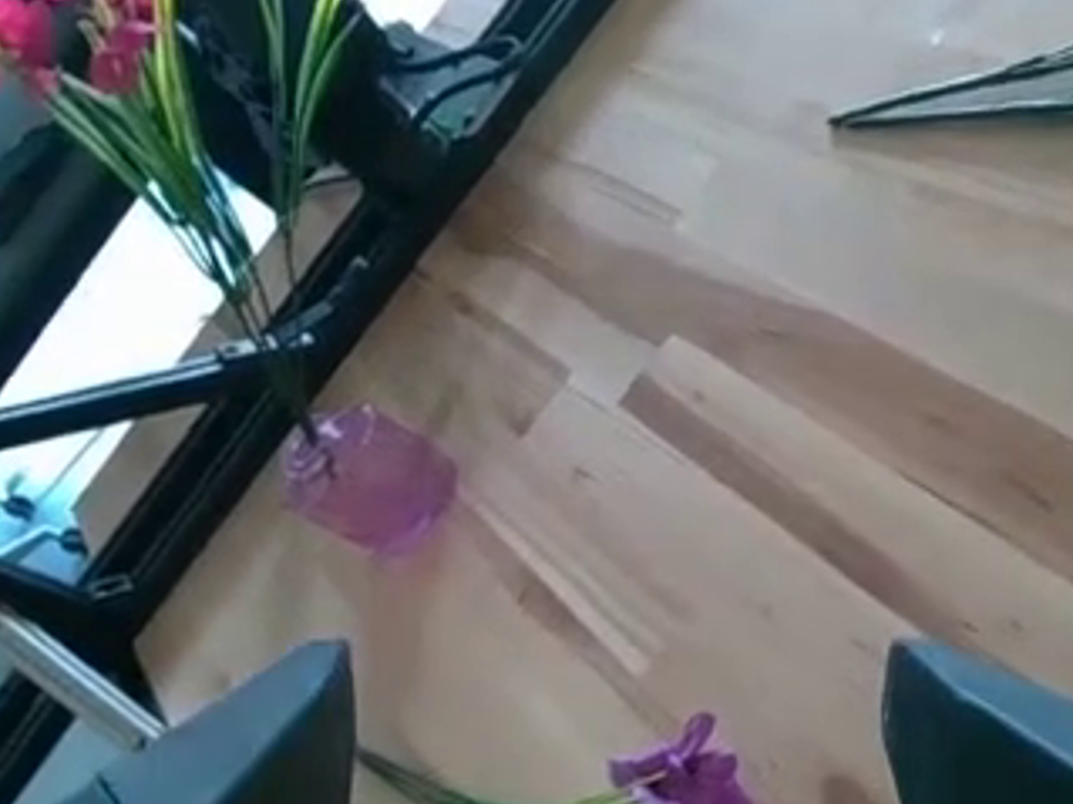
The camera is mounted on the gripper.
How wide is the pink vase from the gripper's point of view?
3.3 inches
